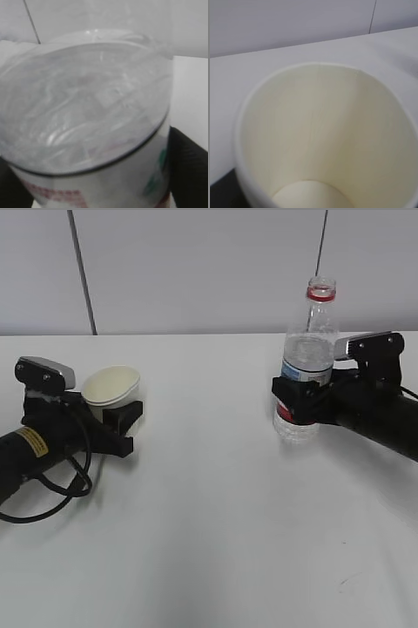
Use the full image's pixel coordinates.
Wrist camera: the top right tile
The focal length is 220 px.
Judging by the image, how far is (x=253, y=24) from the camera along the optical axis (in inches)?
12.70

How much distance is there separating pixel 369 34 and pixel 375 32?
58 millimetres

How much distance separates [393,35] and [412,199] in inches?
16.54

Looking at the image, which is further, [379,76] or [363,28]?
[363,28]

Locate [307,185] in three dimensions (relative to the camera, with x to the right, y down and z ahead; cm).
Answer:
(-0.4, 5.6, 15.6)

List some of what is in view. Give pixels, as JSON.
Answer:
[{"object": "cup", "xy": [325, 143]}]

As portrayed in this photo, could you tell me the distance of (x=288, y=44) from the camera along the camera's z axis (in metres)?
0.38

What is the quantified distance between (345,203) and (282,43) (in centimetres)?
28.1

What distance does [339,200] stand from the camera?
0.498ft

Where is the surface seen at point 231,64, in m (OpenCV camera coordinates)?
(-0.106, -0.051, 0.288)

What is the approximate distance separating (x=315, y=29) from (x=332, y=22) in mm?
37

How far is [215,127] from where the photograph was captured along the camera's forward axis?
191 mm

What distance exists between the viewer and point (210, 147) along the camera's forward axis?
0.17 metres

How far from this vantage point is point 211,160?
0.16 m

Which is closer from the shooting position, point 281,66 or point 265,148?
point 265,148

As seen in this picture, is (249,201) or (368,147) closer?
(249,201)

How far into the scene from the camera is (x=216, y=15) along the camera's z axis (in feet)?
0.95

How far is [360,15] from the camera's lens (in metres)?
0.43
